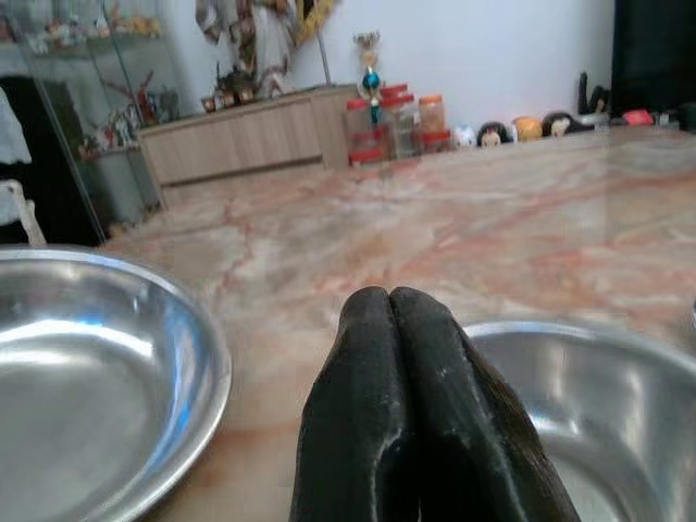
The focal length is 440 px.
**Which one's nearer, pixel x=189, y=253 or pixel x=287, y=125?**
pixel x=189, y=253

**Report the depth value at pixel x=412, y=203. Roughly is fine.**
560 mm

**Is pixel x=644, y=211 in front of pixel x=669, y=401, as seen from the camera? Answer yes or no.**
no

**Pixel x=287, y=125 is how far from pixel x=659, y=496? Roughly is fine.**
1168 mm

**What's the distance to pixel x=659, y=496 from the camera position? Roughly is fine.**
137 mm

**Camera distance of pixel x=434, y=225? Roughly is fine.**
466 mm

